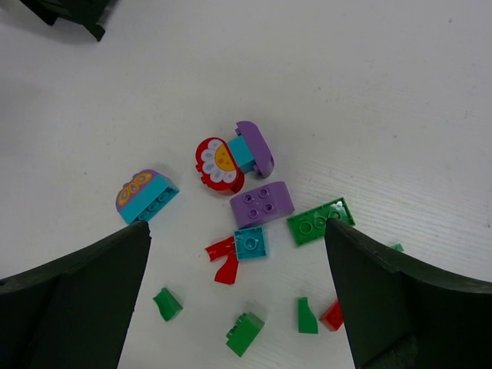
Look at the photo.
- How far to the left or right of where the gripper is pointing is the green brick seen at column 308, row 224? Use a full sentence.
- Compared with the fingertips, the green brick seen at column 308, row 224 sits off to the side by 7.0 centimetres right.
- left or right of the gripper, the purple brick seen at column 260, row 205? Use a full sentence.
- The side of the gripper that the purple brick seen at column 260, row 205 is on is the right.
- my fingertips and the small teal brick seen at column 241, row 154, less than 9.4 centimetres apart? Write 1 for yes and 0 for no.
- 0
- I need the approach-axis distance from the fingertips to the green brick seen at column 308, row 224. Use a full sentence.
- The remaining forward travel before the fingers are even with the green brick seen at column 308, row 224 is 9.3 centimetres.
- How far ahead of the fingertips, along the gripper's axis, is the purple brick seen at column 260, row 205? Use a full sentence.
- Counting only the direction the gripper points, the purple brick seen at column 260, row 205 is ahead of the jaw tips by 9.9 centimetres.
